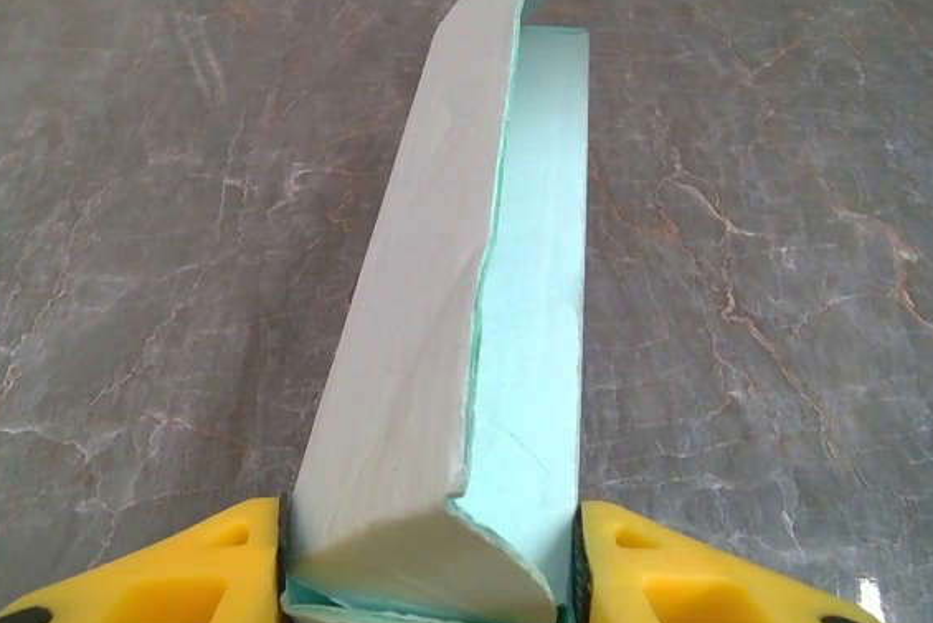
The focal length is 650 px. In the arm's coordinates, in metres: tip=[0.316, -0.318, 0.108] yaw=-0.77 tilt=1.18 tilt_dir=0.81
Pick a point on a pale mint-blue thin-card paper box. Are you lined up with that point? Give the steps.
Pale mint-blue thin-card paper box: at (436, 504)
Where the gripper would land, going straight down: (431, 541)
Error right in the image ~ 0.002 m
Error up in the image ~ -0.009 m, after correcting for the viewing angle (in raw pixels, the point is above the landing spot)
Image right, in the arm's axes = (cos(yaw), sin(yaw)) = (cos(-0.77), sin(-0.77)) = (0.718, -0.696)
Image up, in the arm's axes = (-sin(yaw), cos(yaw)) = (0.696, 0.718)
Move = error right * image right + error up * image up = 0.002 * (0.718, -0.696) + (-0.009) * (0.696, 0.718) = (-0.005, -0.008) m
Target = tip + move = (0.316, -0.318) + (-0.005, -0.008) = (0.311, -0.326) m
Distance to move = sqrt((-0.005)**2 + (-0.008)**2) = 0.009 m
Lined up (within 0.02 m)? 0.009 < 0.02, so yes
